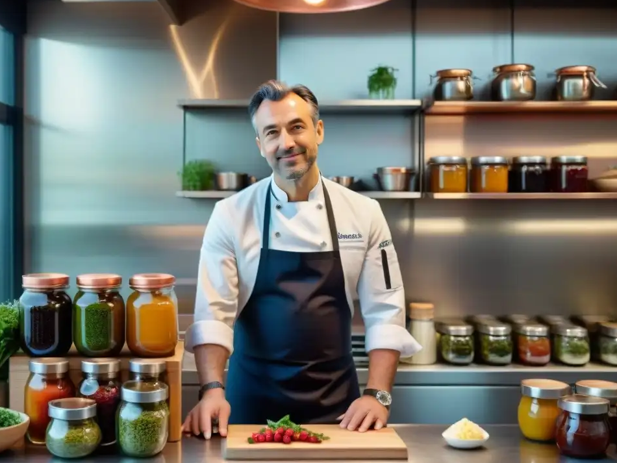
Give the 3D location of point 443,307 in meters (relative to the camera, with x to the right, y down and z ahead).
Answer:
(0.77, 0.43, 4.05)

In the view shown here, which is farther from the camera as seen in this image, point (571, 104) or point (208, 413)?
point (571, 104)

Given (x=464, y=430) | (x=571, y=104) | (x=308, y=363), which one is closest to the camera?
(x=464, y=430)

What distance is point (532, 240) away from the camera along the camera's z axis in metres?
4.04

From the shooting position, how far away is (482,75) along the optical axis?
3.97 m

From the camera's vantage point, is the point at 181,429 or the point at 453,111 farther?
the point at 453,111

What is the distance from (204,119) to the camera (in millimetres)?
4060

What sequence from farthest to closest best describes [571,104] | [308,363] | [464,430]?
1. [571,104]
2. [308,363]
3. [464,430]

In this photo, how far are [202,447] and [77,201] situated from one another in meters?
2.68

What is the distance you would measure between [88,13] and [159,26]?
42 cm

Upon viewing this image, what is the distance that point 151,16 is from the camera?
4.06m

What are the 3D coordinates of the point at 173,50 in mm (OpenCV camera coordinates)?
(-777, -1035, 4056)

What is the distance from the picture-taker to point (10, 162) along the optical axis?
3998 millimetres

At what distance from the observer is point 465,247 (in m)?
4.06

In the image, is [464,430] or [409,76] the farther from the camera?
[409,76]

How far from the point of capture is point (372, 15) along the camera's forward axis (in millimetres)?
4009

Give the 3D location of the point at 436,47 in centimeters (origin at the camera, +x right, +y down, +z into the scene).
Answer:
(72, -104, 400)

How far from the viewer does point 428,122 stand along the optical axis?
13.1 ft

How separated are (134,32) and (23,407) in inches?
111

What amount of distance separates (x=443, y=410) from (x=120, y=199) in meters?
2.14

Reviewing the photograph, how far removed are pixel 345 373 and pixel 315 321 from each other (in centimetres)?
24

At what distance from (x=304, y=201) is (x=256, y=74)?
185 centimetres

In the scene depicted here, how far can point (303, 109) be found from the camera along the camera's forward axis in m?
2.16
